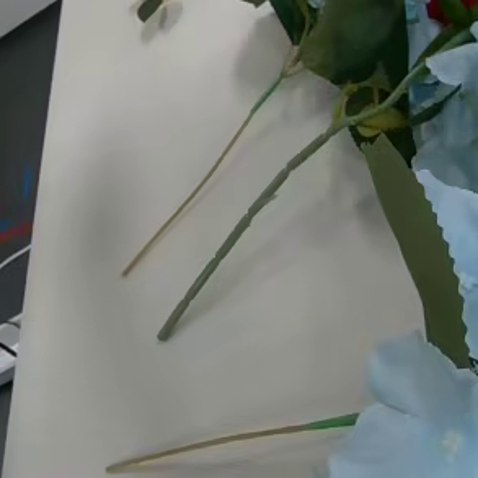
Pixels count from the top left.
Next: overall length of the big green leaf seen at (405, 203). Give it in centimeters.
6.7 cm.
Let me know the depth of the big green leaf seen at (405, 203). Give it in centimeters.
Around 17.8 cm.
